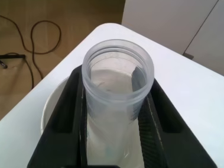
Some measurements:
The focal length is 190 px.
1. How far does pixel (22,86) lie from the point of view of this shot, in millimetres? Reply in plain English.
The range from the camera to pixel (22,86) is 1063 millimetres.
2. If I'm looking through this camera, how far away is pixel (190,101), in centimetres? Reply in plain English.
The range from the camera to pixel (190,101) is 23.3 centimetres.
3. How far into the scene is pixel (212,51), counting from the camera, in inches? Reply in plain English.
The range from the camera to pixel (212,51) is 41.3 inches.
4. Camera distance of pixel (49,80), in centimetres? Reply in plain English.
The distance between the lens and pixel (49,80) is 22.9 centimetres.
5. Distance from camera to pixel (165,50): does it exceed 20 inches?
no
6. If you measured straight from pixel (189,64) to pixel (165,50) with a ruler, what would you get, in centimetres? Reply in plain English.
The distance of pixel (189,64) from pixel (165,50) is about 3.6 centimetres.
